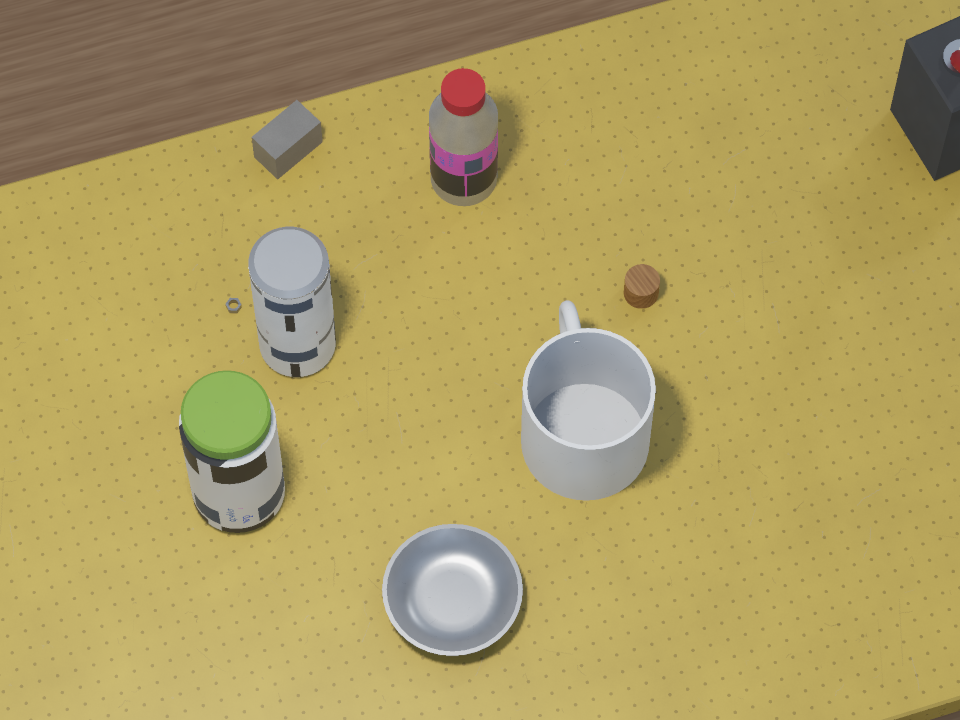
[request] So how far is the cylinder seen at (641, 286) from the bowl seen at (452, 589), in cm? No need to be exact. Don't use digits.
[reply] twenty-five centimetres
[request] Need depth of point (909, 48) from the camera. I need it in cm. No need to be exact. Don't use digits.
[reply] two hundred thirty-seven centimetres
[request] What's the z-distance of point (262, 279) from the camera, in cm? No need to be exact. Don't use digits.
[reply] two hundred twenty-six centimetres
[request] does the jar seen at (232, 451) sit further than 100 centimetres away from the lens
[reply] yes
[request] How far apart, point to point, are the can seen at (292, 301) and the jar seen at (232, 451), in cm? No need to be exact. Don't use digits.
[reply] twelve centimetres
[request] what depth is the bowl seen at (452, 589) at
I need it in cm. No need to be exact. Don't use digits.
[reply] two hundred thirty-one centimetres
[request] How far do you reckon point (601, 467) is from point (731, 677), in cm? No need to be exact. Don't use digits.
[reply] sixteen centimetres
